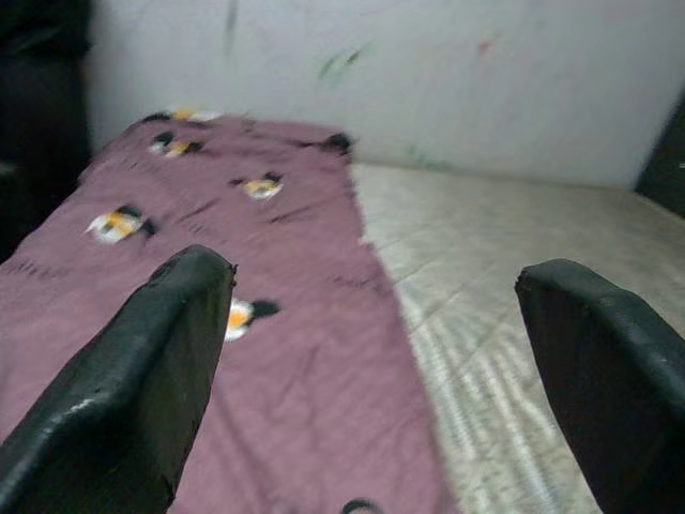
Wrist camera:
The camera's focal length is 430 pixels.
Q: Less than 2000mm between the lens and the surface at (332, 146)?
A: yep
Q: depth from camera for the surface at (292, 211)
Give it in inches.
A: 38.2in
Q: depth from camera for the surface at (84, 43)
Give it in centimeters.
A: 100.4cm
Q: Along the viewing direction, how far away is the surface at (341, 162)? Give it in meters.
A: 1.253m
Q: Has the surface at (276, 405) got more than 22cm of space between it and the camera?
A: yep
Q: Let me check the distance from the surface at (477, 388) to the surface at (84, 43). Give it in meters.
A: 1.099m
